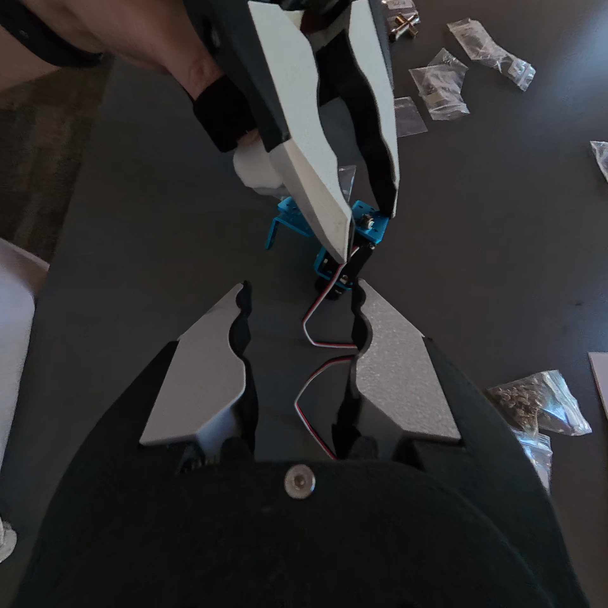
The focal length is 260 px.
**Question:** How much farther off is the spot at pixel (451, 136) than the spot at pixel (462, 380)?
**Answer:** 0.161 m

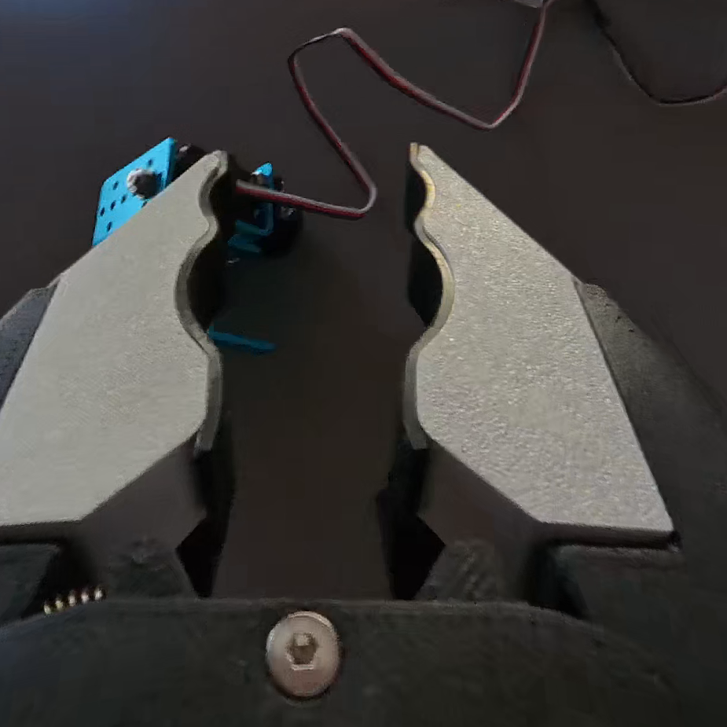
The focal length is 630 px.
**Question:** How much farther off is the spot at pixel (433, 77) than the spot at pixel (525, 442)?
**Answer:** 0.140 m

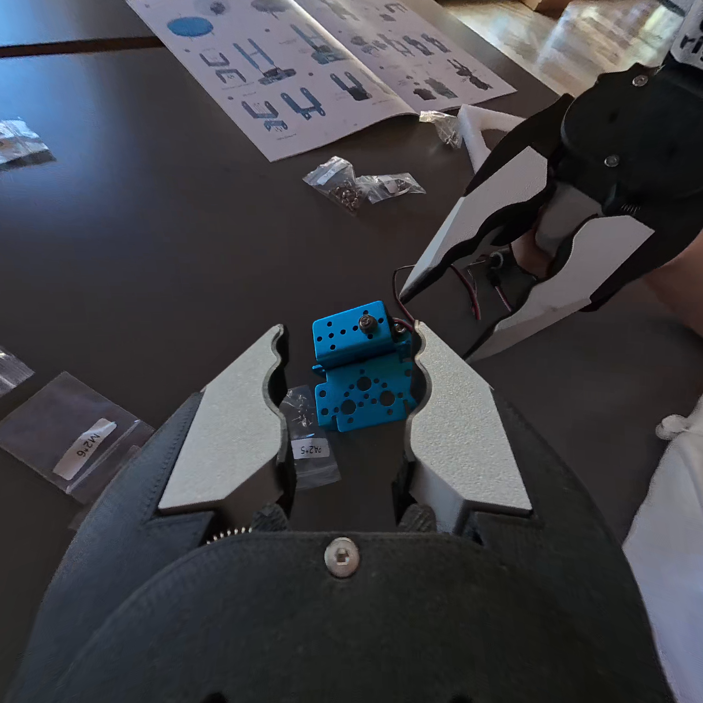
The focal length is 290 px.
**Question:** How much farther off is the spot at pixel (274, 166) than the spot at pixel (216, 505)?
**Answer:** 0.203 m

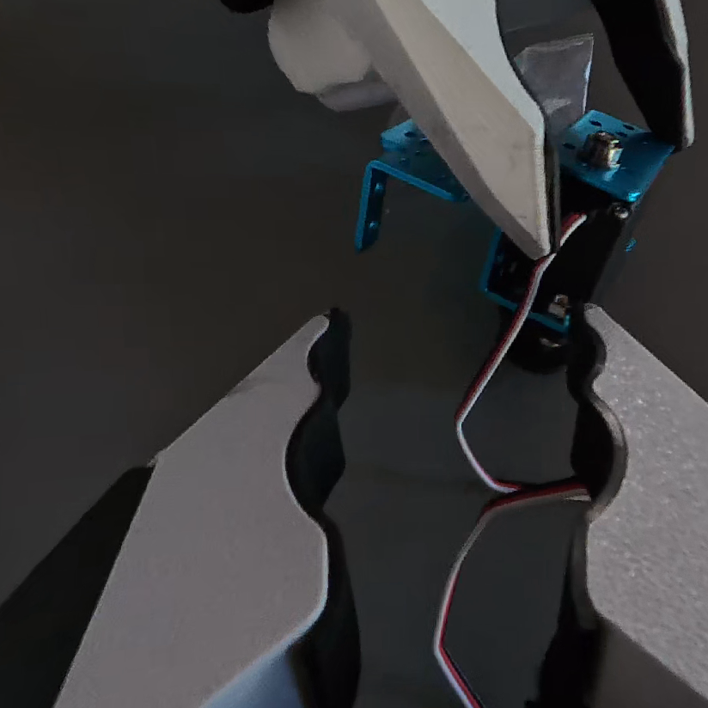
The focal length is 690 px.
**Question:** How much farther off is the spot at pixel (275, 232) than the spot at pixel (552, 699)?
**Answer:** 0.063 m

